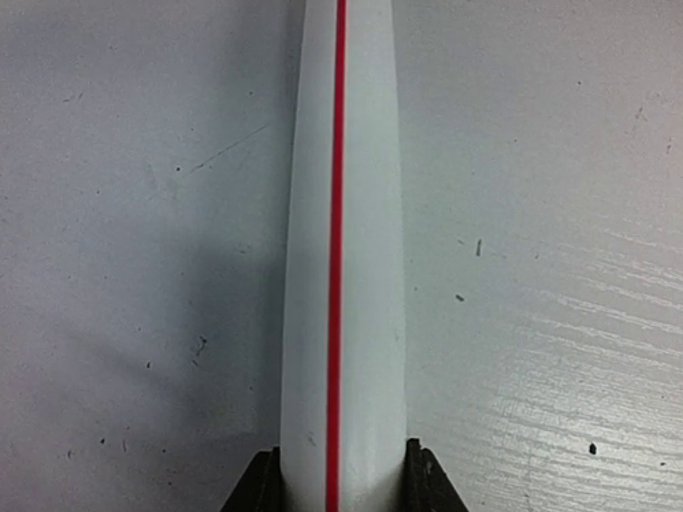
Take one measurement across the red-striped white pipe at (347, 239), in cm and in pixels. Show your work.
Actual size ≈ 2.6 cm
Opposite edges: (289, 239), (401, 239)
Apparent size = 401 - 289 = 112 px
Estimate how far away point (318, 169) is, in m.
0.112
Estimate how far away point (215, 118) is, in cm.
13.5
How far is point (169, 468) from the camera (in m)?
0.101
